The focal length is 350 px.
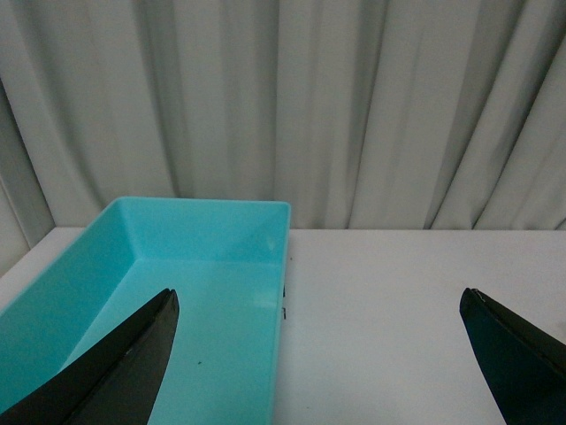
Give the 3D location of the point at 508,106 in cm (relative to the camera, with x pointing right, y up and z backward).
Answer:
(31.2, 15.3, -48.4)

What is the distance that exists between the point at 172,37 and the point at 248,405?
444mm

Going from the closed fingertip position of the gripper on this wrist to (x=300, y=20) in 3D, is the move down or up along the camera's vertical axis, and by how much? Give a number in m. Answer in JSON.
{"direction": "up", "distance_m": 0.261}

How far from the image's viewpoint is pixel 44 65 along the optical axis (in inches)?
18.03

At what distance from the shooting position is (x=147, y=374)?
0.08 meters

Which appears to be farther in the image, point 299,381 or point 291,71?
point 291,71

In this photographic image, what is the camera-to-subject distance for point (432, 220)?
611 mm

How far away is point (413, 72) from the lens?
45.5 centimetres

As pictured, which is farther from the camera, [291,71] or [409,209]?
[409,209]

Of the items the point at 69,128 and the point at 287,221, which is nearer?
the point at 287,221

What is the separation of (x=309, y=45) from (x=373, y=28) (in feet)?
0.29

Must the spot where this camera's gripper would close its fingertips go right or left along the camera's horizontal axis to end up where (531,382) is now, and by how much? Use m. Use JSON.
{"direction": "right", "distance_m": 0.045}

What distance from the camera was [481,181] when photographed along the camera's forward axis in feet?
1.83

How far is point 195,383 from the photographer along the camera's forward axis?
1.161ft

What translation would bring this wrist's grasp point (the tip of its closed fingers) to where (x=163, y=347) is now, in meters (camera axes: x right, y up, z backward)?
(-0.039, -0.012, 0.012)

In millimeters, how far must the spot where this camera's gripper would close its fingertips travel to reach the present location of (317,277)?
407

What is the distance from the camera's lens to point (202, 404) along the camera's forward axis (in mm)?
336

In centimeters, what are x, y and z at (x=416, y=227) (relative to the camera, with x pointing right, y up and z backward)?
(23.3, -1.8, -61.1)

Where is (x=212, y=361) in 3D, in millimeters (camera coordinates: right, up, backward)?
(-75, -154, -376)

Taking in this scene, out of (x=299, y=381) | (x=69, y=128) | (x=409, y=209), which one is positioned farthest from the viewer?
(x=409, y=209)

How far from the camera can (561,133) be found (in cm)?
49.5

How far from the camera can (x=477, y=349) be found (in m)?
0.09

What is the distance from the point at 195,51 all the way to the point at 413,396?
0.47 metres

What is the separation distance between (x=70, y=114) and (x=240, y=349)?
40.3cm

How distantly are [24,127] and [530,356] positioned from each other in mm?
616

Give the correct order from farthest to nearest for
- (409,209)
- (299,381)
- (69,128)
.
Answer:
(409,209) → (69,128) → (299,381)

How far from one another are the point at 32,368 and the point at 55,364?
2.8cm
